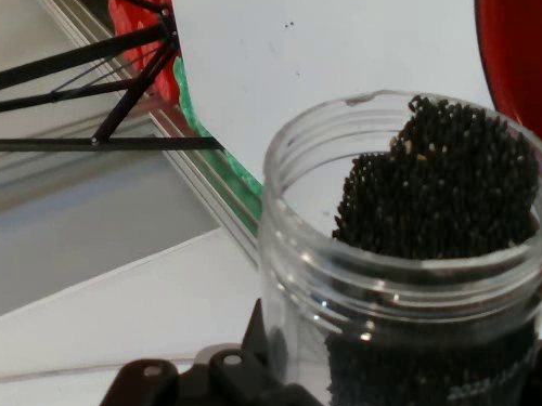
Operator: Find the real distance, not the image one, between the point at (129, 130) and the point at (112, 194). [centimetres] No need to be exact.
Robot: 13
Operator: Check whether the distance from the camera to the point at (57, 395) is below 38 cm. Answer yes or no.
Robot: no
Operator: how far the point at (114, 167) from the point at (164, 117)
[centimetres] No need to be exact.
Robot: 12
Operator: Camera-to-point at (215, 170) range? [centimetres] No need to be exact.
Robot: 95
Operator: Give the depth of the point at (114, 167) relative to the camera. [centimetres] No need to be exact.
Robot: 111
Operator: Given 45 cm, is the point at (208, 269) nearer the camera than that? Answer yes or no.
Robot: no
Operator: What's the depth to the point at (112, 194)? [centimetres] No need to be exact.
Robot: 104
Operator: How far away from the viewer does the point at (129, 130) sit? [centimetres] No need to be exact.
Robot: 111
